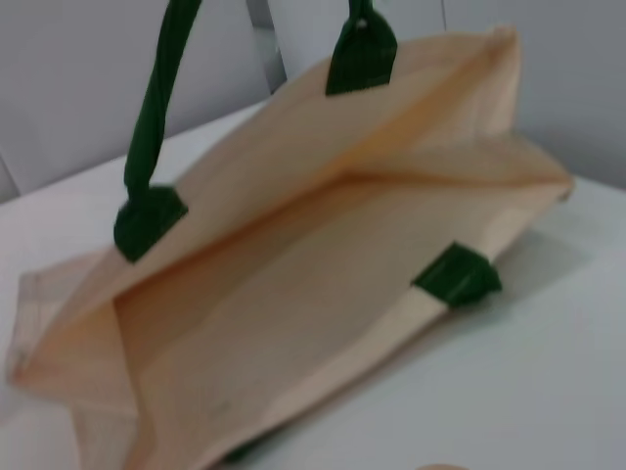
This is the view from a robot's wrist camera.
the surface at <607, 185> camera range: 0.478m
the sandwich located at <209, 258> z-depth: not in this picture
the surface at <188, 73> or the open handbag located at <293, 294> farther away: the surface at <188, 73>
